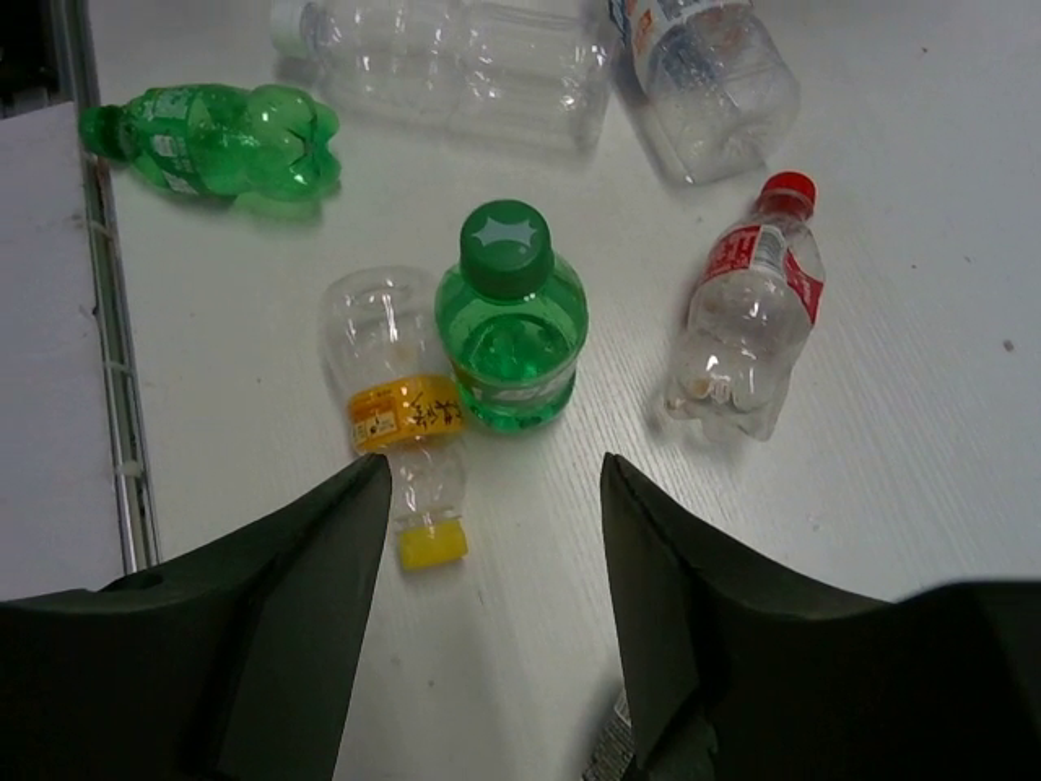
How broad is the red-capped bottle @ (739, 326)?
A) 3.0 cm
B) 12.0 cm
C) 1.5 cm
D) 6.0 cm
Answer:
D
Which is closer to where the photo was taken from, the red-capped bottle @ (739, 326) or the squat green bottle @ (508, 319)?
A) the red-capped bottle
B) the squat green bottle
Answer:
B
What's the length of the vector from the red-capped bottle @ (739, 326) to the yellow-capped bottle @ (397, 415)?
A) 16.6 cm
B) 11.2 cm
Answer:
A
